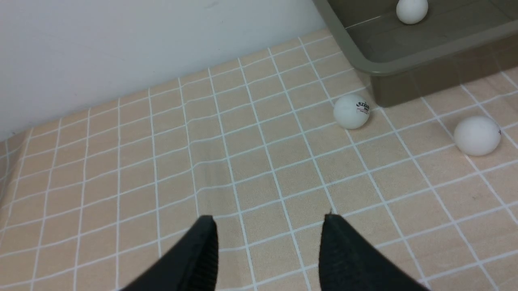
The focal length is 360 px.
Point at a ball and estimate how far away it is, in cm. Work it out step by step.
Position in the image: (477, 133)
Endpoints: (477, 116), (477, 155)
Span in the image = 155 - 116 = 39 px
Real span: about 3.8 cm
Depth = focal length * real span / span in the image = 360 * 3.8 / 39 = 35.1 cm
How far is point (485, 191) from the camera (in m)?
0.344
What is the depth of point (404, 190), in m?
0.362
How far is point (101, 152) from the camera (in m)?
0.492
